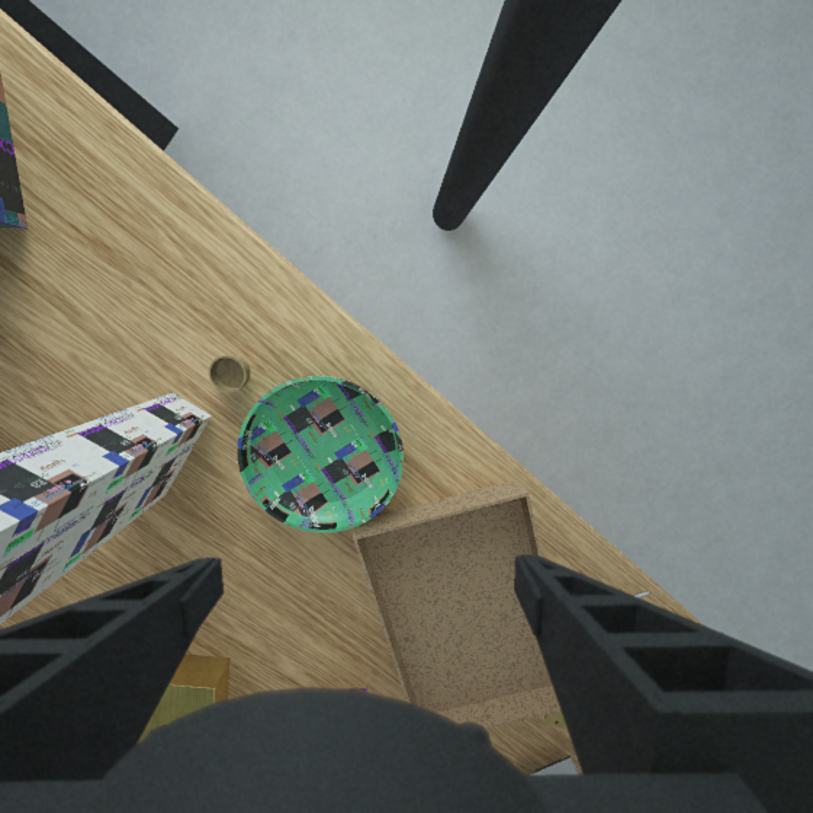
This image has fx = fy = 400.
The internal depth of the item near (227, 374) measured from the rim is 10 mm.
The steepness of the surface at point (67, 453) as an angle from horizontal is 90°.
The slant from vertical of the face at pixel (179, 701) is 90°.
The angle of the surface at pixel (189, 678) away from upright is 1°.
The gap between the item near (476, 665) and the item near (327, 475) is 5 mm.
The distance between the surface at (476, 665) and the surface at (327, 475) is 255 mm.
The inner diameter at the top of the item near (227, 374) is 27 mm.
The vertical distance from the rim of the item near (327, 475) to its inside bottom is 21 mm.
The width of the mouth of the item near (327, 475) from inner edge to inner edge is 133 mm.
